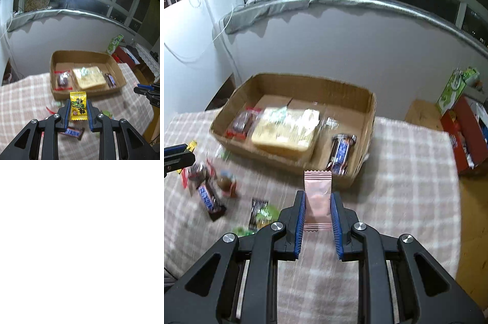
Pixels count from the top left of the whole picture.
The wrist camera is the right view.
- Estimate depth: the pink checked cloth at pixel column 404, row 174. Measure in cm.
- Approximately 24.6 centimeters
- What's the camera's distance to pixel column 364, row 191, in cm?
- Approximately 23.6 centimeters
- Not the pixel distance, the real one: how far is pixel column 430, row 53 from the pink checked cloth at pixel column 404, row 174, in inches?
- Approximately 23.5 inches
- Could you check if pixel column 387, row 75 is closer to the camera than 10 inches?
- No
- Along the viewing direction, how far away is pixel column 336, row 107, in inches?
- Approximately 11.8 inches
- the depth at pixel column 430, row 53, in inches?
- Approximately 17.0 inches
